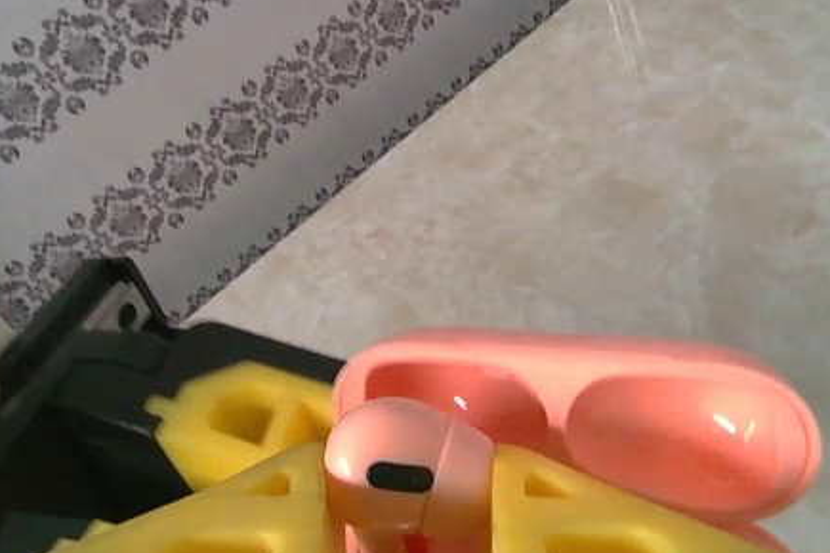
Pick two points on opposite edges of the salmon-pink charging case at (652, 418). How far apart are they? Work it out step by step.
True size ≈ 5.4 cm
Endpoints: (389, 341), (818, 467)
Size in the image = √((818 − 389)² + (467 − 341)²) = 447 px
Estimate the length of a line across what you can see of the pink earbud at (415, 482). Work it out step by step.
True size ≈ 1.7 cm
Endpoints: (367, 402), (446, 535)
Size in the image = √((446 − 367)² + (535 − 402)²) = 155 px
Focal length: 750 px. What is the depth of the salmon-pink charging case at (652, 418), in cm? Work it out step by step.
Distance from the camera = focal length × true size / size in the image = 750 × 5.4 / 447 = 9.1 cm
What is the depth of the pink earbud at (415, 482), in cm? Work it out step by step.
Distance from the camera = focal length × true size / size in the image = 750 × 1.7 / 155 = 8.2 cm
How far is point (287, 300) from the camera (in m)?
0.591
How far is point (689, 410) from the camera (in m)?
0.091
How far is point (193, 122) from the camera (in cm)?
63.6
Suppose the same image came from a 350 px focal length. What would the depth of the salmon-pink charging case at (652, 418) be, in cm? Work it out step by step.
Distance from the camera = focal length × true size / size in the image = 350 × 5.4 / 447 = 4.2 cm
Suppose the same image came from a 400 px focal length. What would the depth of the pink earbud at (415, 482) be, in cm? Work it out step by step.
Distance from the camera = focal length × true size / size in the image = 400 × 1.7 / 155 = 4.4 cm
